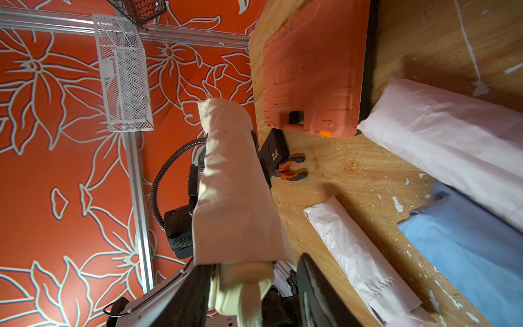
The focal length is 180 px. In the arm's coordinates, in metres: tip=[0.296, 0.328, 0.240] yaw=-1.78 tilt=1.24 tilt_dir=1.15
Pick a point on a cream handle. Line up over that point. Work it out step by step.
Cream handle: pixel (244, 294)
Spot straight below the gripper: (462, 205)
Error right in the picture: about 0.012 m (as if seen from straight overhead; perspective puts the point's pixel left of the landing spot)
Error up in the picture: about -0.003 m
Picture right, in the arm's axes = (cos(yaw), sin(yaw)) = (cos(-1.78), sin(-1.78)) = (-0.208, -0.978)
Picture up, in the arm's axes = (-sin(yaw), cos(yaw)) = (0.978, -0.208)
Move = error right * picture right + error up * picture up = 0.012 * (-0.208, -0.978) + (-0.003) * (0.978, -0.208) = (-0.005, -0.011) m
New position = tip + move = (0.296, 0.328) + (-0.005, -0.011) = (0.291, 0.317) m
Distance to move = sqrt((-0.005)^2 + (-0.011)^2) = 0.012 m
Lined up before the move (within 0.02 m)? 0.012 < 0.02, so yes
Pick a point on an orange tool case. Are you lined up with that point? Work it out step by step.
Orange tool case: pixel (311, 70)
Spot straight below the gripper: (462, 205)
Error right in the picture: about -0.200 m
Error up in the picture: about 0.126 m
Picture right, in the arm's axes = (cos(yaw), sin(yaw)) = (cos(-1.78), sin(-1.78)) = (-0.208, -0.978)
Picture up, in the arm's axes = (-sin(yaw), cos(yaw)) = (0.978, -0.208)
Move = error right * picture right + error up * picture up = -0.200 * (-0.208, -0.978) + 0.126 * (0.978, -0.208) = (0.165, 0.169) m
New position = tip + move = (0.296, 0.328) + (0.165, 0.169) = (0.461, 0.497) m
Distance to move = sqrt(0.165^2 + 0.169^2) = 0.236 m
Lined up (within 0.02 m)? 0.236 >= 0.02, so no
